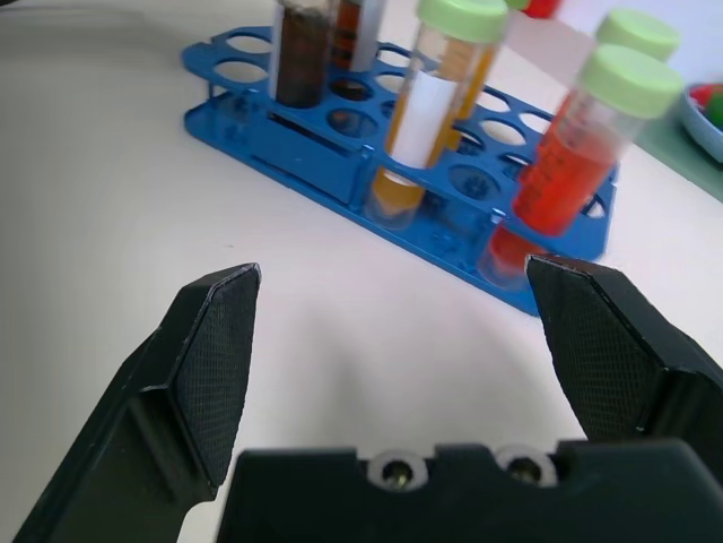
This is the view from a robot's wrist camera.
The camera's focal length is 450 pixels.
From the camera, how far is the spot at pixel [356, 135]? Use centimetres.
That's 23.1 centimetres.
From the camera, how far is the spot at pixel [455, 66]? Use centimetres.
That's 18.0 centimetres.
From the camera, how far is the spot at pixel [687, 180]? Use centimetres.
That's 38.4 centimetres.
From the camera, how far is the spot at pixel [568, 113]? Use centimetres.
That's 17.5 centimetres.
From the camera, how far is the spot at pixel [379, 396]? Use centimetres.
That's 18.0 centimetres.
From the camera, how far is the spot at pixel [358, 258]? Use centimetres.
That's 23.1 centimetres.
